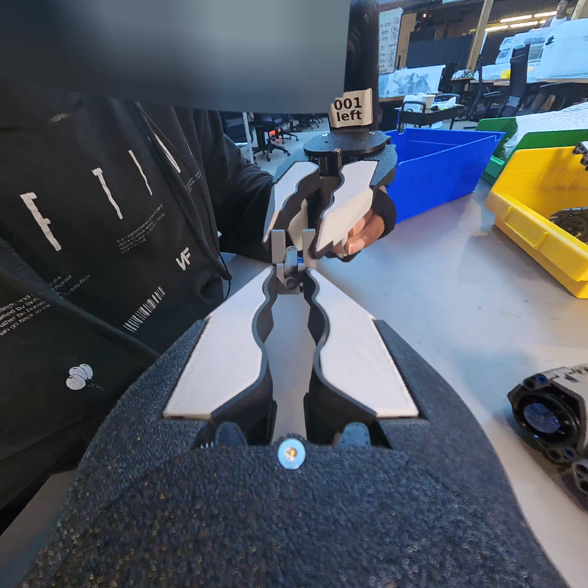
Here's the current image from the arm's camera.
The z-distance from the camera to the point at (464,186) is 47.5 cm.
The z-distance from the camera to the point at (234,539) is 4.1 cm.
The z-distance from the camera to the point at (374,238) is 20.6 cm.
